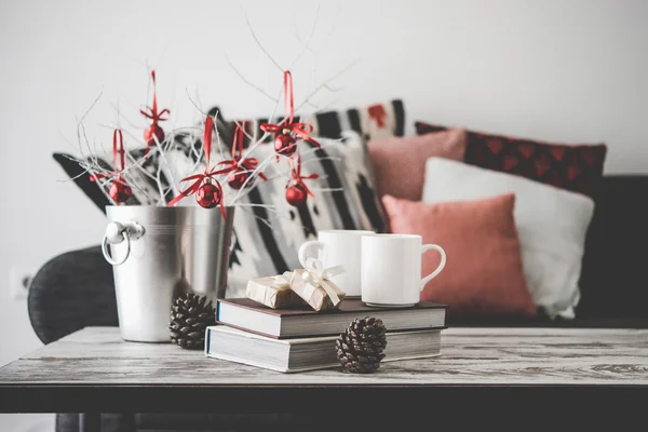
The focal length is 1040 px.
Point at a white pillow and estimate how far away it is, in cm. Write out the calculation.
Pixel: (534, 225)
Edge pixels: (430, 158), (579, 272)
Size in the image = √((579 − 430)² + (272 − 158)²) = 188 px
Actual size ≈ 39.2 cm
Depth = focal length × actual size / size in the image = 1040 × 39.2 / 188 = 216.9 cm
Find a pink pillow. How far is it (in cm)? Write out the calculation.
Pixel: (469, 254)
Edge pixels: (386, 196), (532, 315)
Size in the image = √((532 − 386)² + (315 − 196)²) = 188 px
Actual size ≈ 37.2 cm
Depth = focal length × actual size / size in the image = 1040 × 37.2 / 188 = 205.8 cm
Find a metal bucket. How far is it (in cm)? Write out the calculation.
Pixel: (164, 262)
Edge pixels: (119, 326), (206, 208)
Size in the image = √((206 − 119)² + (326 − 208)²) = 147 px
Actual size ≈ 22.2 cm
Depth = focal length × actual size / size in the image = 1040 × 22.2 / 147 = 157.1 cm
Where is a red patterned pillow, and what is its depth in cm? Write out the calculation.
Pixel: (534, 159)
Edge pixels: (417, 133), (601, 174)
Size in the image = √((601 − 417)² + (174 − 133)²) = 189 px
Actual size ≈ 42.6 cm
Depth = focal length × actual size / size in the image = 1040 × 42.6 / 189 = 234.4 cm
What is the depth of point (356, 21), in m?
2.590
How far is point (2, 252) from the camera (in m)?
2.544
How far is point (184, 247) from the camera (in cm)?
158.0
